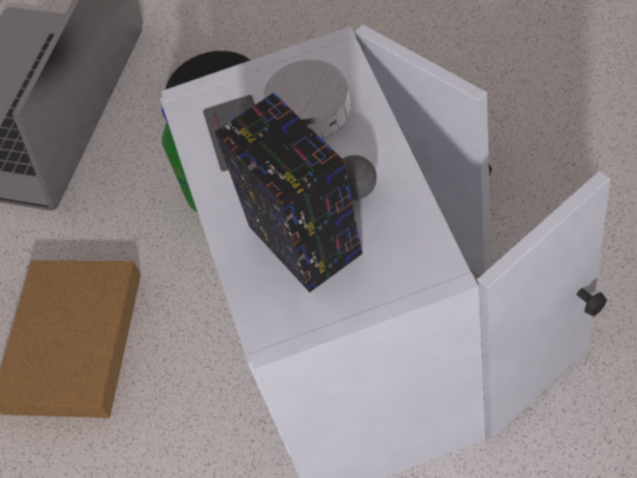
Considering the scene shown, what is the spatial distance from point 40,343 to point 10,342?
1.56 inches

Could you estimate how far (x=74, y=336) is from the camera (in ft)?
4.582

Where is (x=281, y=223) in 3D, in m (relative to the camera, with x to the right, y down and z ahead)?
(-0.032, -0.013, 0.929)

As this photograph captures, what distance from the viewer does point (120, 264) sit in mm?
1446

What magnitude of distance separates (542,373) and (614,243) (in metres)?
0.240

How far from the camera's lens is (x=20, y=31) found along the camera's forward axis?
1.744m

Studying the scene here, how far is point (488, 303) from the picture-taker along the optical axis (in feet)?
3.292

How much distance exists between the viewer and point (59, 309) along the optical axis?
4.664ft

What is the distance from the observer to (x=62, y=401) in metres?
1.348

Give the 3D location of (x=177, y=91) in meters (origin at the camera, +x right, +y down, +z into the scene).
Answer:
(-0.149, -0.156, 1.160)

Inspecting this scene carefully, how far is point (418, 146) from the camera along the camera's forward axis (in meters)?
1.258

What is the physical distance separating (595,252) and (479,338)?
165 mm

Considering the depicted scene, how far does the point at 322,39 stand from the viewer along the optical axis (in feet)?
3.842

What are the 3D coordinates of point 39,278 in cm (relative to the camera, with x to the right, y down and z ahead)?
(-36.8, 5.2, 145.3)

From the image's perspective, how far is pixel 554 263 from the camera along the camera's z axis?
3.472 ft

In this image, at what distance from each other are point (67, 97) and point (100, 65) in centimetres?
10.8
